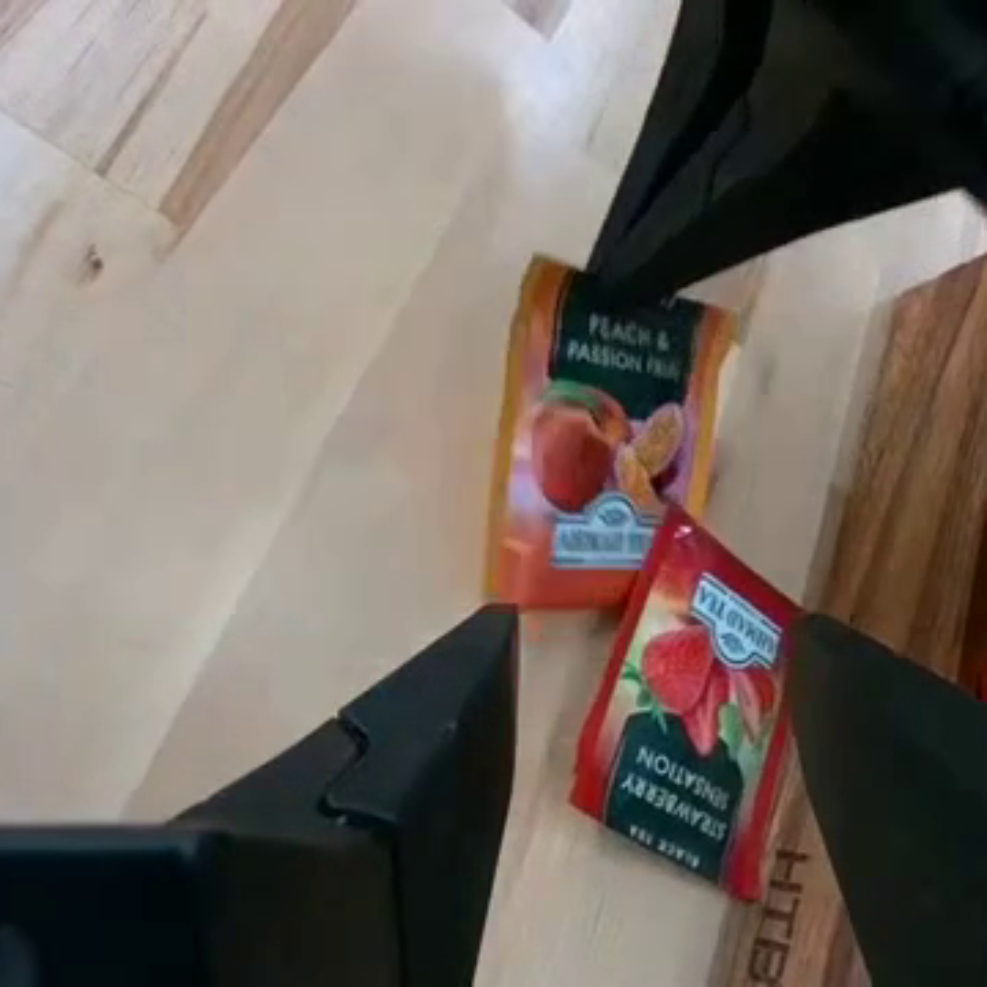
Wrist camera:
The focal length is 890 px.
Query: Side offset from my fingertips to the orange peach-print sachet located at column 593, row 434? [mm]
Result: My estimate is 10 millimeters to the left.
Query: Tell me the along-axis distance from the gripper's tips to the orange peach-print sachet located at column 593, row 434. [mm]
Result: Estimated 111 millimeters.
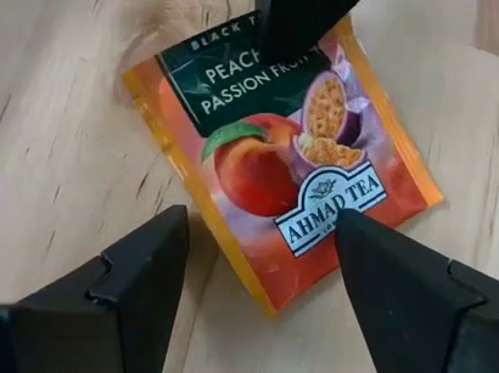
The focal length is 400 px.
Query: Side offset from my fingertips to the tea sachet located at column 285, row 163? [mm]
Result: My estimate is 3 millimeters to the right.
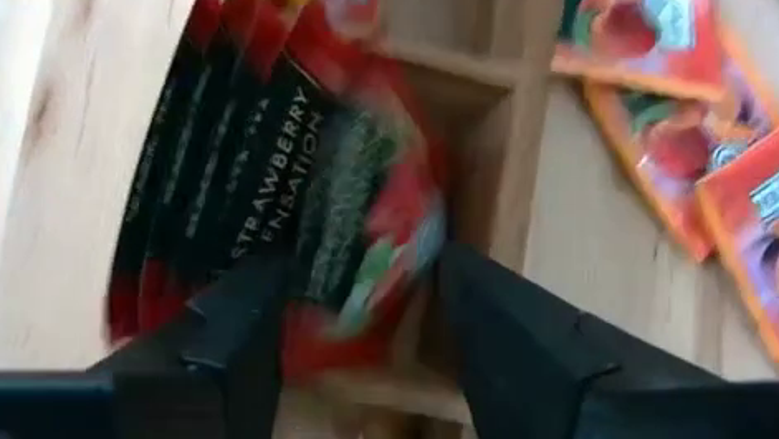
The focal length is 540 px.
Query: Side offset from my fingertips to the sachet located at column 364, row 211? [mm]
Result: My estimate is 2 millimeters to the left.
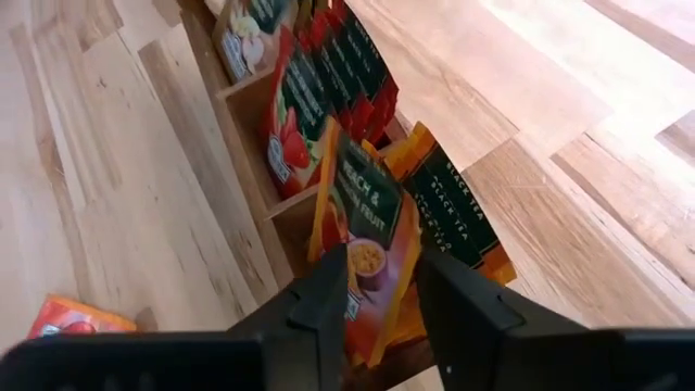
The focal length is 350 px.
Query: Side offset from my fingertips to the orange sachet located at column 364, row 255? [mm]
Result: My estimate is 7 millimeters to the left.
